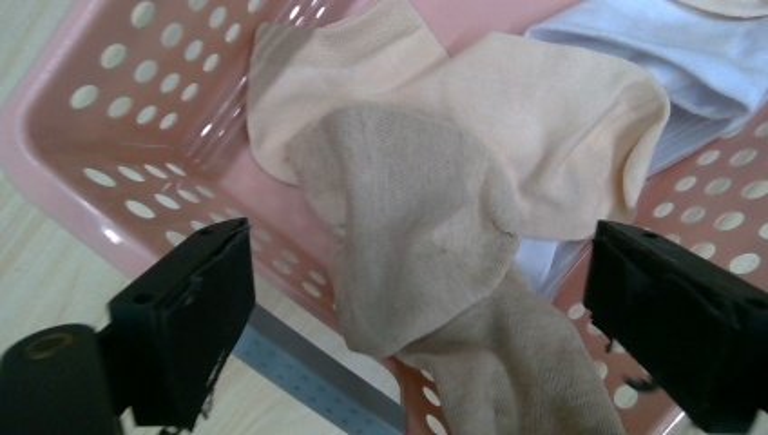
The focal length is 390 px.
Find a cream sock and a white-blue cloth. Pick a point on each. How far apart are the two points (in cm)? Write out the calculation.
Cream sock: at (560, 106), depth ~ 16.4 cm
White-blue cloth: at (701, 49), depth ~ 15.7 cm
Offset across the image ~ 5.8 cm
Depth offset = 16.4 - 15.7 = 0.7 cm
Distance = sqrt(offset across the image**2 + depth offset**2) = sqrt(5.8**2 + 0.7**2) = 5.8 cm
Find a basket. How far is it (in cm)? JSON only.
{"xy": [125, 158], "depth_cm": 14.1}
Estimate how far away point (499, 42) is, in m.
0.165
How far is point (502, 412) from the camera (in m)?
0.141
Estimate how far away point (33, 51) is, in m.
0.180
